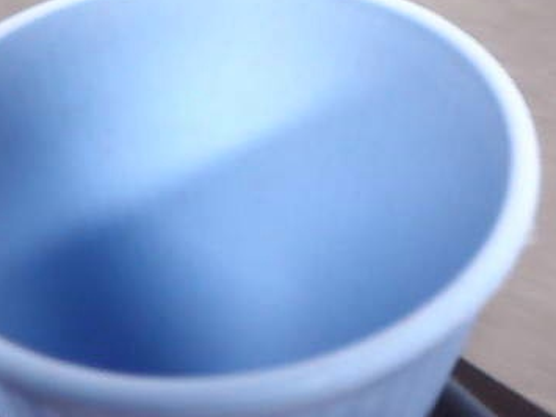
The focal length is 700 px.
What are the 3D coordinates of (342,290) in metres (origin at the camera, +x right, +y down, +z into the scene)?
(0.012, 0.015, 0.128)

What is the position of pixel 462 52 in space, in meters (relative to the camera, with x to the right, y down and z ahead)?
(0.023, -0.020, 0.091)

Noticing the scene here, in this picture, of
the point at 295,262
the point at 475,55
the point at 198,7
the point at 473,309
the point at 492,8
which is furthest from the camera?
the point at 492,8

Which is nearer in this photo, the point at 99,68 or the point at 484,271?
the point at 484,271

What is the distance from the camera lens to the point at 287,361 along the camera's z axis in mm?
144

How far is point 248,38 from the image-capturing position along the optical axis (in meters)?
0.113

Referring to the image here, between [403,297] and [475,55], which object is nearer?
[475,55]

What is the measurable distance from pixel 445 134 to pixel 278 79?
0.031 meters

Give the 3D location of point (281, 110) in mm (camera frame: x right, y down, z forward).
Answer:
(0, -16, 118)

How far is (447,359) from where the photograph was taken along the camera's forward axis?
0.240 feet

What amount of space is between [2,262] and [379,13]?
0.065m

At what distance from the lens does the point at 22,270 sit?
4.23 inches

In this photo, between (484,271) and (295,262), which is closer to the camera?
(484,271)

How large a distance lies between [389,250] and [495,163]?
0.034 m

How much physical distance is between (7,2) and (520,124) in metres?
0.285

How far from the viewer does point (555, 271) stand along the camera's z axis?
0.309 metres

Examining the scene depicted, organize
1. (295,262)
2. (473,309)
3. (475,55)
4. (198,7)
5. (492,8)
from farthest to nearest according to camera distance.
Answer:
1. (492,8)
2. (295,262)
3. (198,7)
4. (475,55)
5. (473,309)

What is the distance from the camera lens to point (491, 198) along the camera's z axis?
8.3 centimetres

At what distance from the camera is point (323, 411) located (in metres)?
0.062

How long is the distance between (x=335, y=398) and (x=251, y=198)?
7.1cm

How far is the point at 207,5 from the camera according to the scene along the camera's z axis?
11.0 centimetres

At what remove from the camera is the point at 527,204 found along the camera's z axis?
7.2cm

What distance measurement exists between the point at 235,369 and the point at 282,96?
0.208ft
